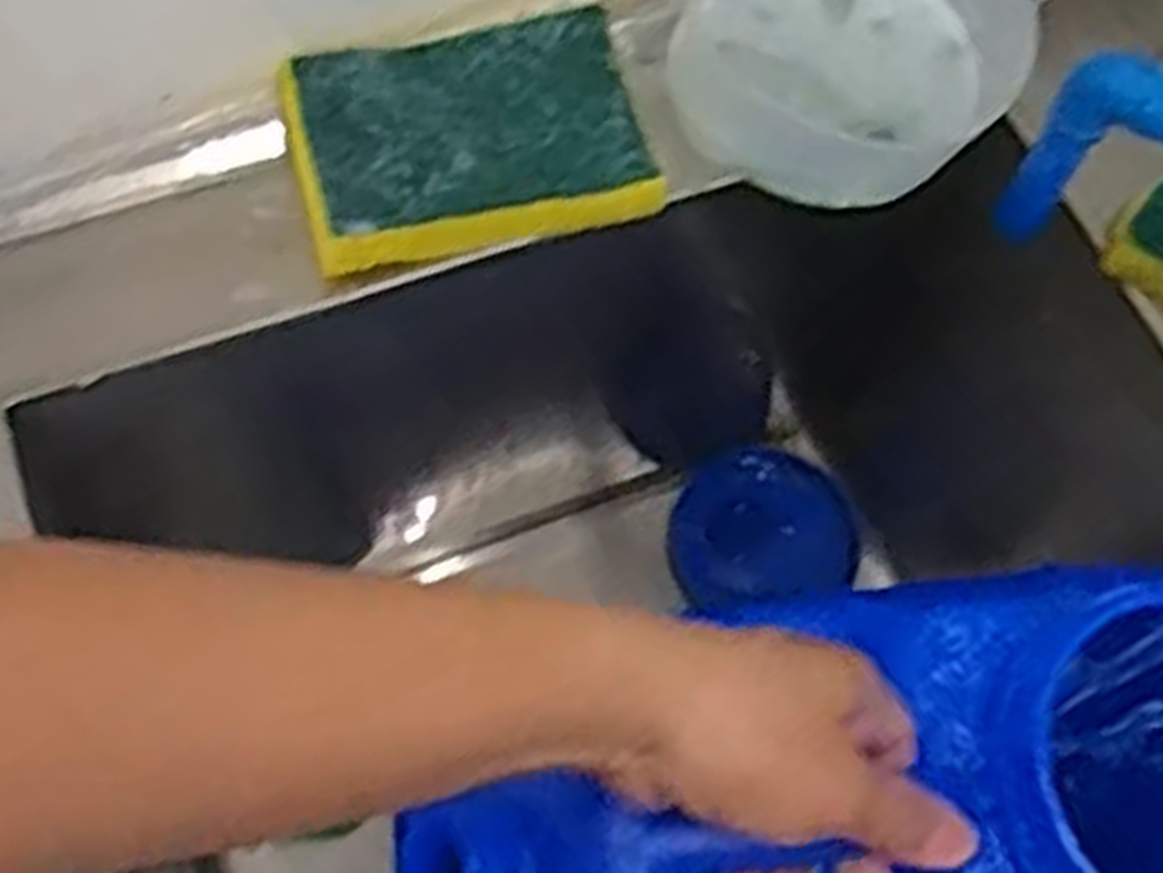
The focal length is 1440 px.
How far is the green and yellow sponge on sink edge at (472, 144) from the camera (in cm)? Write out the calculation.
Opposite edges: (293, 174), (632, 102)
Physical size ≈ 14.7 cm
Apparent size = sqrt((632 - 293)^2 + (174 - 102)^2) = 347 px
Distance from the camera = focal length * physical size / apparent size = 1440 * 14.7 / 347 = 61.0 cm
